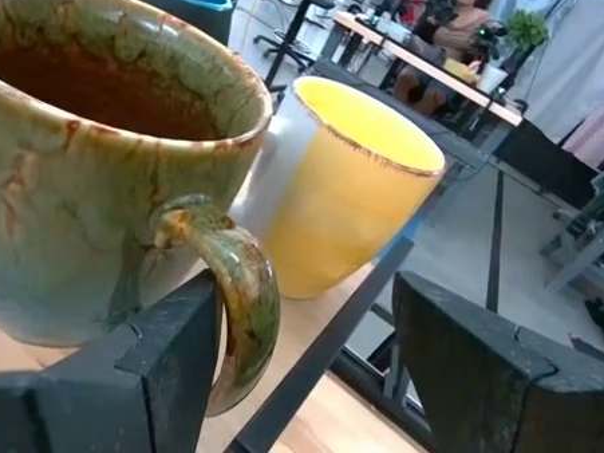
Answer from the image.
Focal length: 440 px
Question: In the camera image, which side of the olive green mug, left or right, is the one nearer the gripper?
Answer: Right.

Question: Is less or more of the olive green mug found on the photo's left half than on its right half?
Answer: More.

Question: Compared with the right side of the image, does the left side show less or more of the handle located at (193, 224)?
Answer: More.

Question: A hand reaching in from which edge of the photo is more likely to knock the handle, left or right?
Answer: Left.

